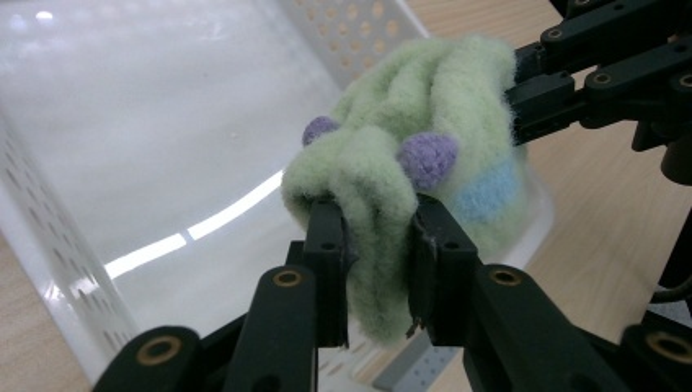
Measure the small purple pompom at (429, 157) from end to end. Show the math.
Real size ≈ 1.3 cm
Endpoints: (409, 137), (446, 174)
Apparent size = sqrt((446 - 409)^2 + (174 - 137)^2) = 52 px
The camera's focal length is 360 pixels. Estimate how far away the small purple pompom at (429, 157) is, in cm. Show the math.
Depth = focal length * real size / apparent size = 360 * 1.3 / 52 = 9.0 cm
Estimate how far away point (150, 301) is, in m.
0.172
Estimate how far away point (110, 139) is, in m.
0.192
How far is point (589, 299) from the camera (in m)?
0.307
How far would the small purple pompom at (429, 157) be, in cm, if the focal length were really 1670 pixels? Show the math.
Depth = focal length * real size / apparent size = 1670 * 1.3 / 52 = 41.8 cm
